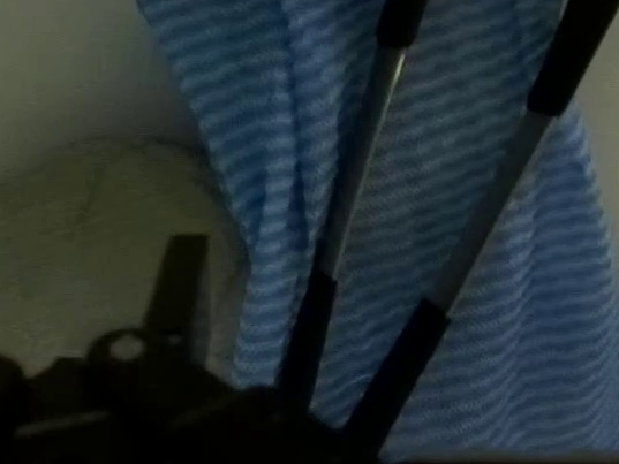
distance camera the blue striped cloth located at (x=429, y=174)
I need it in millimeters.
270 millimeters
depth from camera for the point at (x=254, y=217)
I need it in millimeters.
260 millimeters
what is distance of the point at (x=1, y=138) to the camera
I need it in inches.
10.2 inches
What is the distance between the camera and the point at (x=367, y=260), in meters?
0.272 meters
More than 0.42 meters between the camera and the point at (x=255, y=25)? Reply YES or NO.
NO
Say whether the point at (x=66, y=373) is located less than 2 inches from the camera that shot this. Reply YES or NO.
NO
